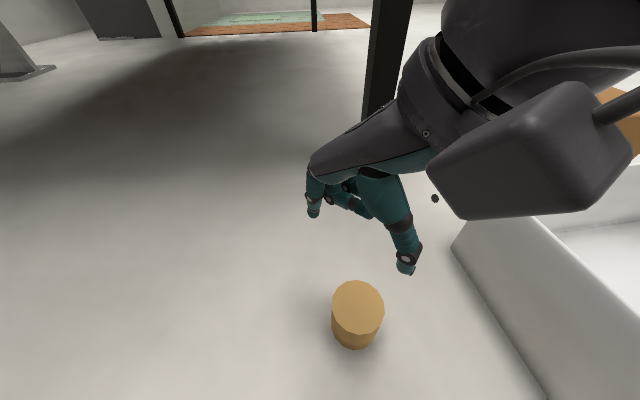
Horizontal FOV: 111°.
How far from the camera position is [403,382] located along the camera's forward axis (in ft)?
1.258

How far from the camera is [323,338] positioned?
434 mm

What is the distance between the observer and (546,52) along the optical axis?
7.3 cm

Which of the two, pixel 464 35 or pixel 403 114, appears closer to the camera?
pixel 464 35

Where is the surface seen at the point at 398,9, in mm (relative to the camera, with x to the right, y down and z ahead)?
(169, -410, 483)

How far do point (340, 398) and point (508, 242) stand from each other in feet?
1.288

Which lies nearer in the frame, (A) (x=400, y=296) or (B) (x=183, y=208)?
(A) (x=400, y=296)

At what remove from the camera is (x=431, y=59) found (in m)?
0.100

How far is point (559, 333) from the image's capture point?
0.331 m

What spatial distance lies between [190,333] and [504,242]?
0.621m

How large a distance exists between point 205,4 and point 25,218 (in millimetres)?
4757

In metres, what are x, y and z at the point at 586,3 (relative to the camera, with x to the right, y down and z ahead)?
(0.079, -0.058, 0.067)

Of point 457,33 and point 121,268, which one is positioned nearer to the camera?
point 457,33

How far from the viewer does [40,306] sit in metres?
0.493

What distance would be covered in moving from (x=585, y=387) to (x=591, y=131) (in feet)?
1.632

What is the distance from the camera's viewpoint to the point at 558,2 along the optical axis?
0.220ft

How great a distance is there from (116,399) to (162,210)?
45.9 cm

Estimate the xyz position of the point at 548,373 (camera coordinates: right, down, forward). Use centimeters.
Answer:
(36.1, 27.4, 35.4)

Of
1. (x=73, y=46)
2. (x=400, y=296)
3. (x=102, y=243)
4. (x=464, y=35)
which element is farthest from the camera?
(x=73, y=46)

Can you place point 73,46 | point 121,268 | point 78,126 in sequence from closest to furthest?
point 121,268 → point 78,126 → point 73,46

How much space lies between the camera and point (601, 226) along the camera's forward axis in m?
0.592

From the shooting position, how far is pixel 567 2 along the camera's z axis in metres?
0.067

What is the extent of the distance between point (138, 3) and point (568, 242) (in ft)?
14.175
